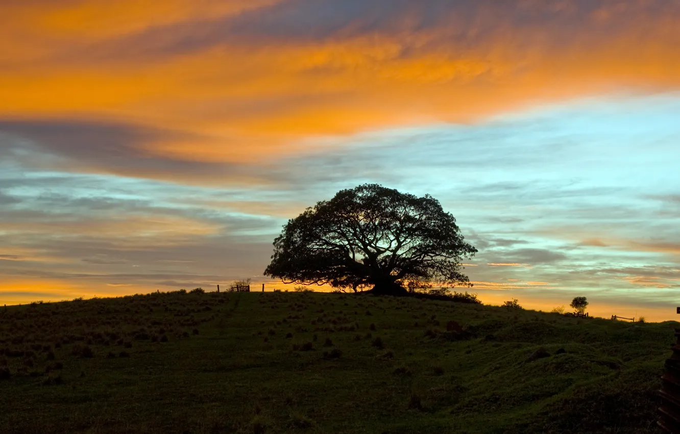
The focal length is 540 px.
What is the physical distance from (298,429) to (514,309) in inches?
1543

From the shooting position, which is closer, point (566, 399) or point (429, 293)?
point (566, 399)

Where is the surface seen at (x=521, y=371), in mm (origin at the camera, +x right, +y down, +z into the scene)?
(5690, 4842, 17016)

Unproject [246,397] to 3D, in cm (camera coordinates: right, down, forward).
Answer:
(-297, 573, 1723)

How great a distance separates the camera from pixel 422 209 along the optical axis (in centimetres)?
5694

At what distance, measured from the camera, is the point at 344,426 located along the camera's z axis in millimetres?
14219

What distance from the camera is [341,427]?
14.2m

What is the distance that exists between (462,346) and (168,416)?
46.0 feet

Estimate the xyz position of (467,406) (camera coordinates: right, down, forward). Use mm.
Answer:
(3599, 5337, 15273)

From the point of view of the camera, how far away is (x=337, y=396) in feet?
56.4

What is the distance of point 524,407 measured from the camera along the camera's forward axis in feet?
46.2

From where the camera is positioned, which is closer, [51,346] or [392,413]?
[392,413]

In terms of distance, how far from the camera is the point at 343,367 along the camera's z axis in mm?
21750

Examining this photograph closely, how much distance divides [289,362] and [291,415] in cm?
839

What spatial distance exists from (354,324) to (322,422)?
17334 millimetres

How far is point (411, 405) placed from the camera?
15.9 m

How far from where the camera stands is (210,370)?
2150cm

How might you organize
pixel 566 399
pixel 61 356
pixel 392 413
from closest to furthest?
pixel 566 399
pixel 392 413
pixel 61 356

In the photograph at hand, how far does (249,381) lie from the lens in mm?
19438

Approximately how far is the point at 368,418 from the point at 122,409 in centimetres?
723

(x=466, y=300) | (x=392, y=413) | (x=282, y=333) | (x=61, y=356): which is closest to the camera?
(x=392, y=413)

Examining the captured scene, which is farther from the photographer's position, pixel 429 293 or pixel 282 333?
pixel 429 293

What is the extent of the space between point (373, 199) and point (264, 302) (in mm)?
18297
